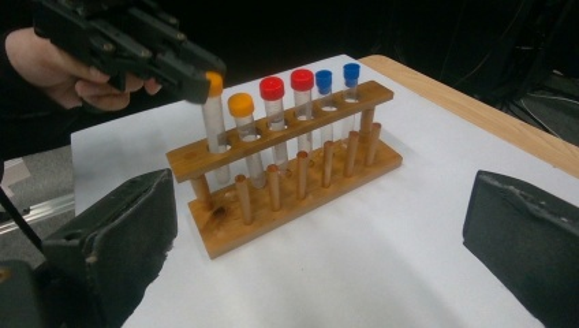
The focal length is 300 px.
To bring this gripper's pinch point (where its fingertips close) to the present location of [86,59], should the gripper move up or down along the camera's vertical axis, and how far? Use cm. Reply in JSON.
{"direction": "up", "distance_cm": 7.7}

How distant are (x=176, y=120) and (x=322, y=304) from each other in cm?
34.0

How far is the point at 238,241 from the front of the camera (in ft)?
0.909

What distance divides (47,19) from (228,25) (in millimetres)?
995

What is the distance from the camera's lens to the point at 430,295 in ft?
0.797

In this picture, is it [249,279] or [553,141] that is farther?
[553,141]

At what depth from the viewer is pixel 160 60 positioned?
201mm

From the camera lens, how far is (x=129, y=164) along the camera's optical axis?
1.252ft

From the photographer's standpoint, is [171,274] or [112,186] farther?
[112,186]

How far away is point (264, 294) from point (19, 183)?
1.547 metres

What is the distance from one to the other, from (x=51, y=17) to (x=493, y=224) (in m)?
0.261

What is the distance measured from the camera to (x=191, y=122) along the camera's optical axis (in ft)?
1.462

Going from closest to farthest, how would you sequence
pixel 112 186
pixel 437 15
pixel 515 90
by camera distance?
1. pixel 112 186
2. pixel 437 15
3. pixel 515 90

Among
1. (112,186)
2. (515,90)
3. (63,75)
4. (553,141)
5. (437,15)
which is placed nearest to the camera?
(63,75)

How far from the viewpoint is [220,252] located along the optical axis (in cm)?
27.4

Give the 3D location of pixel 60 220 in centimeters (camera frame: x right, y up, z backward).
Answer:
(-87.6, -21.9, -113.1)

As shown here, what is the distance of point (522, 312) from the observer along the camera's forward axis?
0.231m

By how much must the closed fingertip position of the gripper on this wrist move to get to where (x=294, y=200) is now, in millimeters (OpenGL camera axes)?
(-3, -31, -193)

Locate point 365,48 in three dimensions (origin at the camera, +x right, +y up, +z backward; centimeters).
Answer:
(40.0, 60.3, -155.1)

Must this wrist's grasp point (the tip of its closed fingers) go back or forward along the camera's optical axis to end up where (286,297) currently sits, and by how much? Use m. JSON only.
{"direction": "forward", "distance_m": 0.135}

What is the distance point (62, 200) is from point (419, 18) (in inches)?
67.57

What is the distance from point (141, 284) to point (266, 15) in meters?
1.249

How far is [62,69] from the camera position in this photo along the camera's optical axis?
0.755 feet

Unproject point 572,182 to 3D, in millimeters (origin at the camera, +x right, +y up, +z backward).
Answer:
(314, -21, -326)

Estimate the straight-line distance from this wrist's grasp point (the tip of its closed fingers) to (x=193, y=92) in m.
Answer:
0.137

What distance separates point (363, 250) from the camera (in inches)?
10.88

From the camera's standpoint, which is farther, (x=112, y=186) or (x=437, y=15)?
(x=437, y=15)
